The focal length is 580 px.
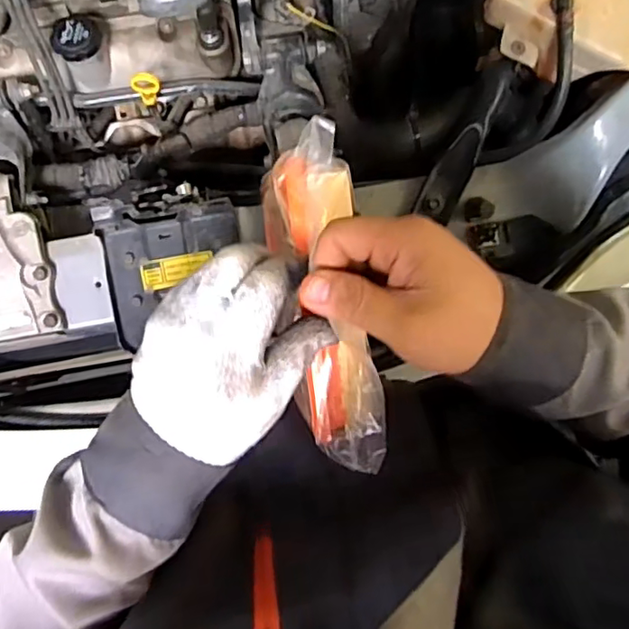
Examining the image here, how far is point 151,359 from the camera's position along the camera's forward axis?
1.066ft

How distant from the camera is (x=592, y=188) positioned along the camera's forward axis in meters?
0.649

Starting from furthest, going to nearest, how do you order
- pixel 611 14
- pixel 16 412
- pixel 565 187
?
pixel 16 412, pixel 565 187, pixel 611 14

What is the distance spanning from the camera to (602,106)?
2.036 ft

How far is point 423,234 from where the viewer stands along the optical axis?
28.6 cm

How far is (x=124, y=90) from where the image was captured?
0.712m

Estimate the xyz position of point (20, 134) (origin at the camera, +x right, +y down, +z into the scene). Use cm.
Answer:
(-35.3, -21.8, 66.4)

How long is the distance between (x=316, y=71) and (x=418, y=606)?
2.107ft

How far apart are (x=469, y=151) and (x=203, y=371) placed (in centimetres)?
46.4

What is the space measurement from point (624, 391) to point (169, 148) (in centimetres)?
56.7

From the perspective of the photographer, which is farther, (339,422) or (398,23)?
(398,23)

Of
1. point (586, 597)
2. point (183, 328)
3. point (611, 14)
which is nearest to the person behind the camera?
point (586, 597)

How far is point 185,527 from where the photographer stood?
0.331m

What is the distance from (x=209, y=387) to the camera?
302 millimetres

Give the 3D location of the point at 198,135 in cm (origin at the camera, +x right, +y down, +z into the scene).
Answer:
(-14.5, -22.6, 70.0)

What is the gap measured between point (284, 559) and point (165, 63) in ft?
2.025

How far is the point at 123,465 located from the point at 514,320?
22.2cm

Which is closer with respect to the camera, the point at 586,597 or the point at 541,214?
the point at 586,597

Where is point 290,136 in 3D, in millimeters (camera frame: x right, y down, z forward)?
(-29, -205, 642)

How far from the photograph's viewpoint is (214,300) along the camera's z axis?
31.0 cm

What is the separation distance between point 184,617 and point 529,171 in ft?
1.869

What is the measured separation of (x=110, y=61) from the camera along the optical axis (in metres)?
0.695
